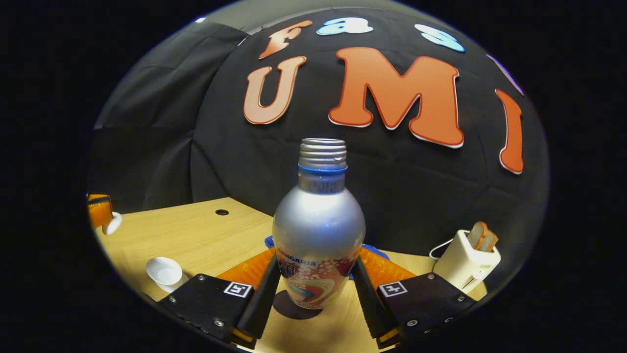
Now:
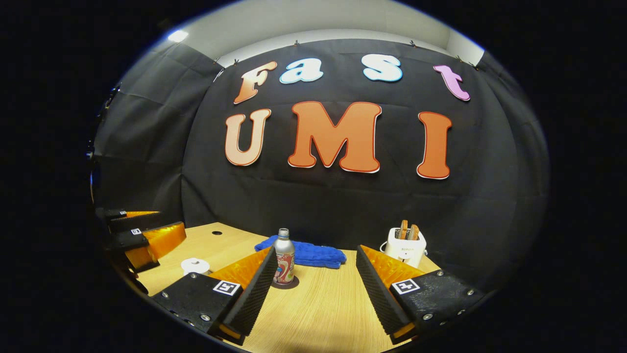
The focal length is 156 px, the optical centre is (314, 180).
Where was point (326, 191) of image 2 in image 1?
[385, 167]
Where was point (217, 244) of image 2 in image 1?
[214, 230]
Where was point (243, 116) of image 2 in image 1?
[268, 68]
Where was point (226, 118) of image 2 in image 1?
[248, 74]
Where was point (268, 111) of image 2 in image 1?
[302, 58]
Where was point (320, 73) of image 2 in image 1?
[369, 28]
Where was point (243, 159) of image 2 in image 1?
[264, 116]
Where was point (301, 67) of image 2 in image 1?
[343, 23]
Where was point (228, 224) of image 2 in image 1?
[240, 201]
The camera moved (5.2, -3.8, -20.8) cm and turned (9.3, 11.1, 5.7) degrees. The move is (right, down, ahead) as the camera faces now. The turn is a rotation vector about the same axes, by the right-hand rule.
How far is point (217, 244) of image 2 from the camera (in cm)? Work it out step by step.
Match in image 1: (214, 230)
Lens distortion: too large to triangulate
Depth by eye ≈ 50.0 cm
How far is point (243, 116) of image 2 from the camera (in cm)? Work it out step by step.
Match in image 1: (268, 68)
Lens distortion: too large to triangulate
Depth by eye ≈ 70.0 cm
